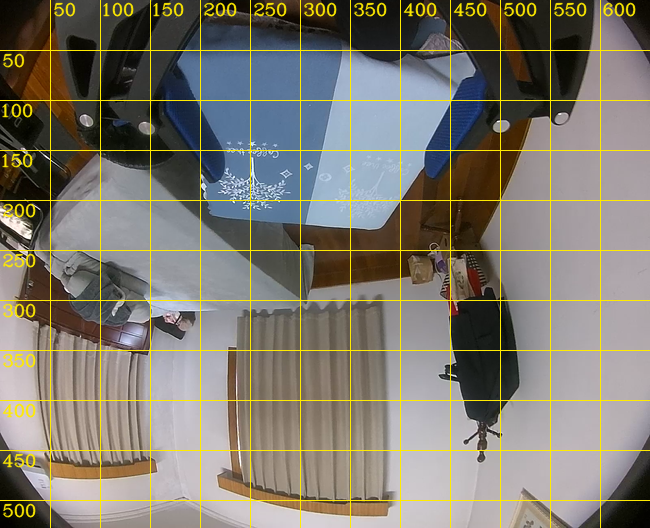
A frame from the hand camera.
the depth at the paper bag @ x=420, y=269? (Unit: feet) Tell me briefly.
7.4 feet, roughly.
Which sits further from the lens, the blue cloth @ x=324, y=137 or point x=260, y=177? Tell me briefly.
It would be point x=260, y=177.
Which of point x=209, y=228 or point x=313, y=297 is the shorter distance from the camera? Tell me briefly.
Point x=209, y=228 is the nearer one.
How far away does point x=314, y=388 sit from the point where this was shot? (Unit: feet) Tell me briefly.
6.9 feet or so.
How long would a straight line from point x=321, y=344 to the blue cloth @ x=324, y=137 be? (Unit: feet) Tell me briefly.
6.8 feet
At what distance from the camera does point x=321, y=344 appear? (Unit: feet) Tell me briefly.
I'd estimate 7.4 feet.
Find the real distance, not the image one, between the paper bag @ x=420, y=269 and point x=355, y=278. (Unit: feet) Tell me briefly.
Looks like 2.2 feet.
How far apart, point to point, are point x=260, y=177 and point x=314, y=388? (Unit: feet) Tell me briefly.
approx 6.9 feet
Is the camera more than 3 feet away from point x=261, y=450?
Yes.
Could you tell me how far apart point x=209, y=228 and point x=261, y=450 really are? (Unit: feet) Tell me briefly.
7.6 feet or so.
